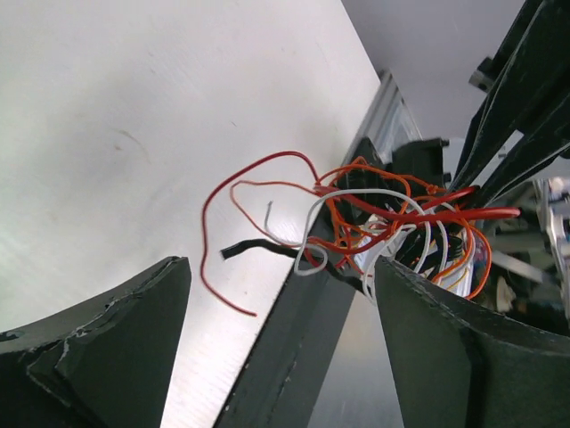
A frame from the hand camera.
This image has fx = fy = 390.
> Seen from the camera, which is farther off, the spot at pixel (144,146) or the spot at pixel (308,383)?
The spot at pixel (308,383)
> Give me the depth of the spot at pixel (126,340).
0.092 meters
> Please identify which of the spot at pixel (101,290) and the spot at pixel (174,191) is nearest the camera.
The spot at pixel (101,290)
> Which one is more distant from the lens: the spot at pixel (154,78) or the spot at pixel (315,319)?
The spot at pixel (315,319)
